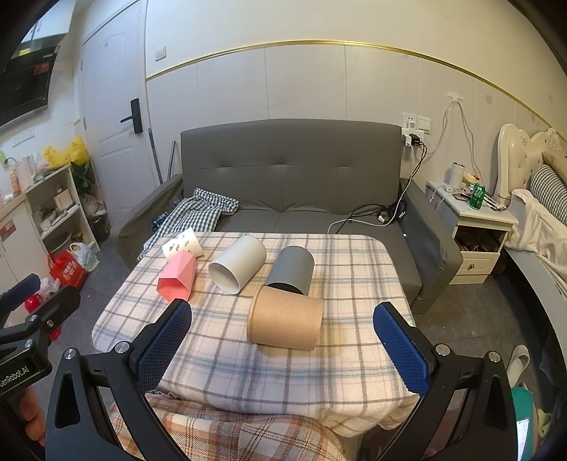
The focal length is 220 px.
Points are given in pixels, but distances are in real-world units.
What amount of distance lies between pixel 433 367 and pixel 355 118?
111.7cm

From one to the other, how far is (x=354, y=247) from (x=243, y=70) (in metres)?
1.025

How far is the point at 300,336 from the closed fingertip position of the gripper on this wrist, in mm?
144

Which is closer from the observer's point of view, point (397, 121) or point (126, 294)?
point (126, 294)

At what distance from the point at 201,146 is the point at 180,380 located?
1087 millimetres

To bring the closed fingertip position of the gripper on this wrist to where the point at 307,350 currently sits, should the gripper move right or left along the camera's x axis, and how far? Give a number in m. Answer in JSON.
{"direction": "right", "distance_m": 0.029}

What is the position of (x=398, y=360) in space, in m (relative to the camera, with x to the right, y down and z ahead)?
(0.049, 0.052, 0.073)

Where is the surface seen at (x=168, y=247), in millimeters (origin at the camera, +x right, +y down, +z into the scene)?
(-244, 19, 415)

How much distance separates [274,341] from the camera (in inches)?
10.07

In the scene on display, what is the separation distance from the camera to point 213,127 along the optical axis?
0.986 metres

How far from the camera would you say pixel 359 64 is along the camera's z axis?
75.6 cm

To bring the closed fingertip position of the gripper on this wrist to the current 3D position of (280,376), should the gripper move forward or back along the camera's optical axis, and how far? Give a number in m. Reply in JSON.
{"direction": "forward", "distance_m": 0.116}

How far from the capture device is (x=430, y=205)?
0.765 m

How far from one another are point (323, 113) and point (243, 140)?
414 mm

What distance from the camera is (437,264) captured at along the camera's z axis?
0.575 meters

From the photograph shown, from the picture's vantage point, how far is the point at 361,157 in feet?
2.980

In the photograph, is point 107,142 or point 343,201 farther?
point 107,142

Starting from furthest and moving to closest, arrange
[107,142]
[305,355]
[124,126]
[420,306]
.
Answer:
1. [107,142]
2. [124,126]
3. [420,306]
4. [305,355]

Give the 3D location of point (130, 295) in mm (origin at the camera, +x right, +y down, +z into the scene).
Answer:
(-319, 120, 362)

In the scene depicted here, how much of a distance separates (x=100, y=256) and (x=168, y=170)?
986mm

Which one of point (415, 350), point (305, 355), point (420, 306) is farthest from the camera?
point (420, 306)

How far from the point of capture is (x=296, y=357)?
0.887 ft

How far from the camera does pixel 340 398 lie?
21.2 centimetres

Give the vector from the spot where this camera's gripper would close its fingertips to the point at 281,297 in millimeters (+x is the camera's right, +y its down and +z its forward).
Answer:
(-4, 38, 139)

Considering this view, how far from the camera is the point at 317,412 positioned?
0.200 meters

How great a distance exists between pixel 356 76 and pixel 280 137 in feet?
1.644

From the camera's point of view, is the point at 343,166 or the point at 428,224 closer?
the point at 428,224
